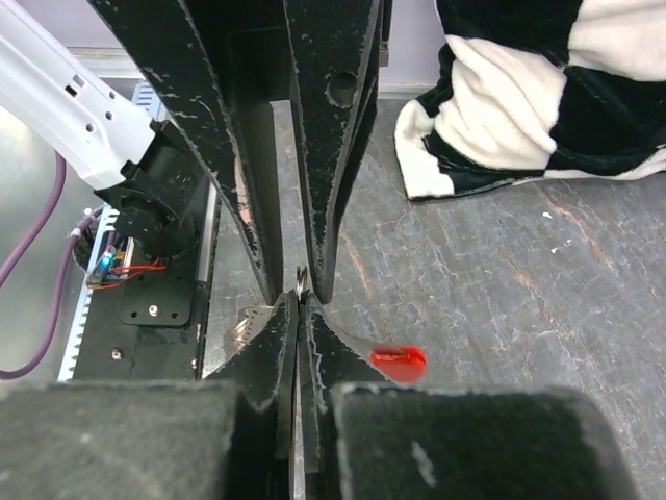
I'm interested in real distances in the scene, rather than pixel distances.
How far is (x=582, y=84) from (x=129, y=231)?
17.53 inches

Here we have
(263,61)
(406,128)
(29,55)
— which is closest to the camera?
(263,61)

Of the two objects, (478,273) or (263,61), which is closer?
(263,61)

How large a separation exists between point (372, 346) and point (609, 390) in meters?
0.234

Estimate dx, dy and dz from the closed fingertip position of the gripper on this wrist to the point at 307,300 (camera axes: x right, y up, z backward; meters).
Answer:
(0.004, 0.002, 0.016)

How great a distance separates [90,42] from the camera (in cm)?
61.3

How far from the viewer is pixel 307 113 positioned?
115mm

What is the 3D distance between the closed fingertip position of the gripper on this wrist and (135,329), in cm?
33.6

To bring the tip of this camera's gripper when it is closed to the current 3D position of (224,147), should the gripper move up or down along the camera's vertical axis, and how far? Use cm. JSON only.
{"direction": "up", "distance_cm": 4.6}

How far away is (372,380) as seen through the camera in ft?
0.254

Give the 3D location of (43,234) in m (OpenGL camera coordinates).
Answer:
(-0.318, 0.017, -0.470)

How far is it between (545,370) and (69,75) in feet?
1.583

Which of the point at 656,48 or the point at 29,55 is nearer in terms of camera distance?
the point at 29,55

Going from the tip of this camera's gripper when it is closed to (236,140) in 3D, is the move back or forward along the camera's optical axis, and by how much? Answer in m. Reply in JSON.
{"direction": "back", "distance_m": 0.027}

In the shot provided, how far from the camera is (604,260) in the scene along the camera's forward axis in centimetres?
51.6

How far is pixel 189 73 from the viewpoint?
0.350ft

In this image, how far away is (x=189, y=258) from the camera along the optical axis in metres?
0.461

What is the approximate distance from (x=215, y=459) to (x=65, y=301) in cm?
48.6

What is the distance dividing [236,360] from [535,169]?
20.28 inches

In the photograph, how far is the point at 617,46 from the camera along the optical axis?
1.328 ft

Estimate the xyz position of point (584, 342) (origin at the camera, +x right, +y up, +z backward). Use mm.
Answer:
(252, -93, -467)

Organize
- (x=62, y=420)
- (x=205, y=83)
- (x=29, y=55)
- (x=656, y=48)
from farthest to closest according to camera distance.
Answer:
(x=656, y=48) → (x=29, y=55) → (x=205, y=83) → (x=62, y=420)

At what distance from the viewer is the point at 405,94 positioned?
2.047 ft

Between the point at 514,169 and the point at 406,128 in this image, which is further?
the point at 406,128

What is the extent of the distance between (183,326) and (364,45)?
38.5 cm

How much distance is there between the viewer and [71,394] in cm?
3.3

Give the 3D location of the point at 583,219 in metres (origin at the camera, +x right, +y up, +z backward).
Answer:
(0.290, 0.036, -0.541)
